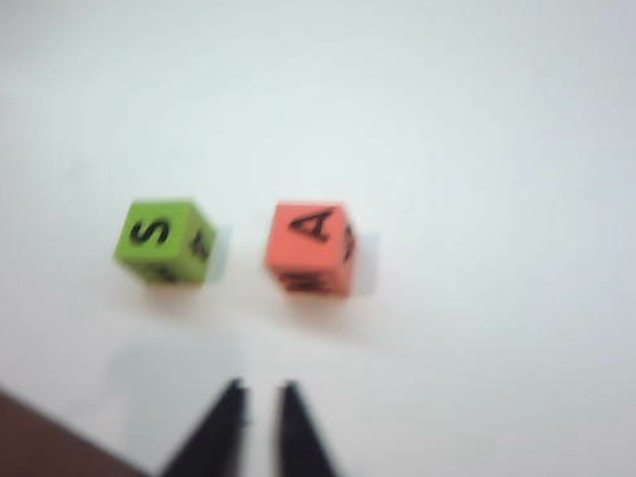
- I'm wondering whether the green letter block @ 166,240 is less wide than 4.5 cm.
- No.
